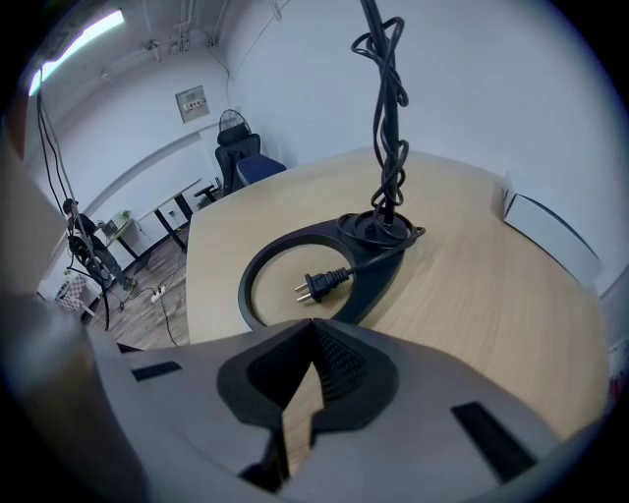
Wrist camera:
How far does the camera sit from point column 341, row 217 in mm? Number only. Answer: 200
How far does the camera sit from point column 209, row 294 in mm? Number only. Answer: 174
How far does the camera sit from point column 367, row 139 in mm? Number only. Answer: 779
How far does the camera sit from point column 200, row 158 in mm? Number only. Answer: 1902
